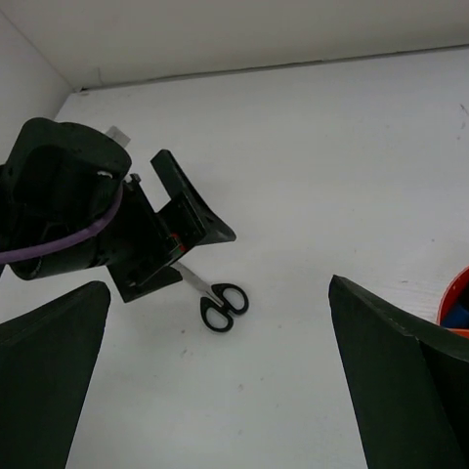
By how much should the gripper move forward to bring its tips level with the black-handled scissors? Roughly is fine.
approx. 182 mm
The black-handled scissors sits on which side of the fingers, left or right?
left
